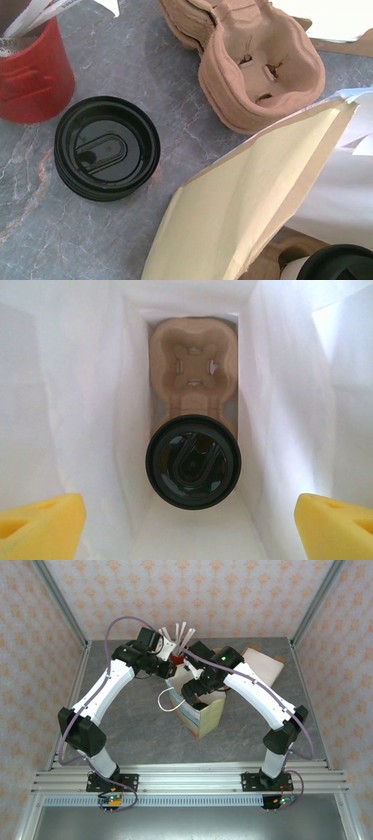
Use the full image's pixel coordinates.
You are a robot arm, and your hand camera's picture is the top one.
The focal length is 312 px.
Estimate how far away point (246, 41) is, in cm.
30.9
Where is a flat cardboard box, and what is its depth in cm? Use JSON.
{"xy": [355, 26], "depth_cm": 40.8}
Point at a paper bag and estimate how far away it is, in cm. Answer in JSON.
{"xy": [252, 199], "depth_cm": 9.5}
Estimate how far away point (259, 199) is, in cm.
8.9
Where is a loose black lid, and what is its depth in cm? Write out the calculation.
Position in the image: (107, 148)
Edges: (67, 110), (141, 184)
Span in the image = √((141 − 67)² + (184 − 110)²) = 105 px
True span ≈ 8.8 cm
Distance from the camera = focal length × true span / span in the image = 312 × 8.8 / 105 = 26.1 cm
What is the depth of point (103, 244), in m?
0.312
